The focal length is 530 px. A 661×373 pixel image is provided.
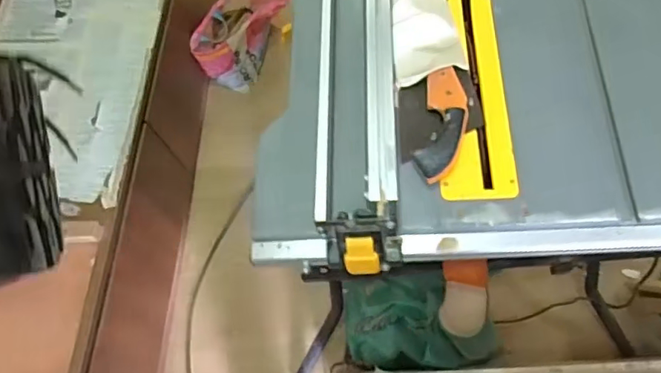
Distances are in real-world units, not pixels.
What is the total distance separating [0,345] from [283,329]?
60.4cm

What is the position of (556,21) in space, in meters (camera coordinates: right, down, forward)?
(0.312, -0.227, 0.696)

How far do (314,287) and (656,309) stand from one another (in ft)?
2.920

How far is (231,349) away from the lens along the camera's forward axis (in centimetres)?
143.1

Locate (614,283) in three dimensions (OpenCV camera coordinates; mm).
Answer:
(773, 265, 1382)

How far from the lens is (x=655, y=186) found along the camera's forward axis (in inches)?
22.82

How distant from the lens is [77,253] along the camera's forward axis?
1114 mm

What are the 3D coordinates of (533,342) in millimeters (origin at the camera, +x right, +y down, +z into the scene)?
(498, 382, 1272)

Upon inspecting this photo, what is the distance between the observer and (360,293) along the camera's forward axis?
126.9 centimetres

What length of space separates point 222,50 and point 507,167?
1.131 metres

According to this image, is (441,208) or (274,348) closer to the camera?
(441,208)

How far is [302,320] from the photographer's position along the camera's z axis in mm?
1428

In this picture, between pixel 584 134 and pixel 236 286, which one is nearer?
pixel 584 134

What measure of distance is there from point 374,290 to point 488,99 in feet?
2.257

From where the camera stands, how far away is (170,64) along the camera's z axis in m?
1.472

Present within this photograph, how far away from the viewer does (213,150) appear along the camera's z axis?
5.419 ft

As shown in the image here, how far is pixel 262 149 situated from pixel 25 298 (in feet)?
2.176

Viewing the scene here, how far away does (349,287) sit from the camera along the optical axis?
1.322 m

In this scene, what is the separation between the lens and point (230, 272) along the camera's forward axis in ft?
4.824

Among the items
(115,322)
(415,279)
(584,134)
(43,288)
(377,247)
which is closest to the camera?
(377,247)

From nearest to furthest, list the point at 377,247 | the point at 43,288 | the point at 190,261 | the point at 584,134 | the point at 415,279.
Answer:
the point at 377,247 → the point at 584,134 → the point at 43,288 → the point at 415,279 → the point at 190,261

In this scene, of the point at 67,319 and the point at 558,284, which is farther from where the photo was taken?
the point at 558,284

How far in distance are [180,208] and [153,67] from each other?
15.91 inches
